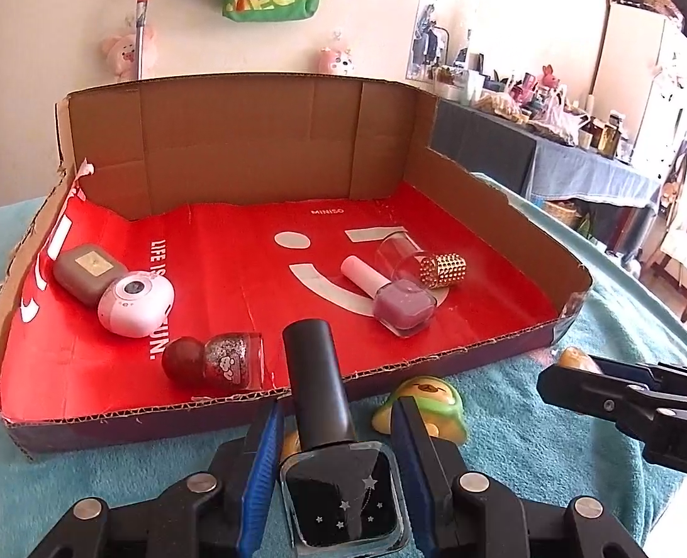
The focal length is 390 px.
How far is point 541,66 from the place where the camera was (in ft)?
5.504

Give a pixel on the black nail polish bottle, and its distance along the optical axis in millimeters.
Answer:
(341, 502), 91 millimeters

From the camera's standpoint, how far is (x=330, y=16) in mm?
1238

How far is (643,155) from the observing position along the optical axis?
1628 millimetres

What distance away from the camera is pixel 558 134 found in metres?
1.172

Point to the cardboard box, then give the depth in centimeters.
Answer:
(238, 404), 15.3 centimeters

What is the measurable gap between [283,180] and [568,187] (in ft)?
4.106

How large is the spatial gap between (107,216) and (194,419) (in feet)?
0.833

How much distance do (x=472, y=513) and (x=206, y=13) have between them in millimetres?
1486

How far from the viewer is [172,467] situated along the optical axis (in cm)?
15.8

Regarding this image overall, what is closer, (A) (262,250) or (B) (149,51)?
(A) (262,250)

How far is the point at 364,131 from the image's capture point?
1.284 feet

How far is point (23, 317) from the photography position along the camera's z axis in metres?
0.162

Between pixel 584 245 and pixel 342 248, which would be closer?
pixel 342 248

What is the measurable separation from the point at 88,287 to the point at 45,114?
135.4 centimetres

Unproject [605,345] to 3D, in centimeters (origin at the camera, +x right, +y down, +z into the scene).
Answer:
(23.7, 5.5, 28.9)

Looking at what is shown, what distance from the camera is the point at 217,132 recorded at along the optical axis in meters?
0.336

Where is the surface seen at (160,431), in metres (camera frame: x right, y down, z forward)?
(-0.086, 0.070, 0.157)

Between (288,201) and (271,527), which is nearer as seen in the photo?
(271,527)
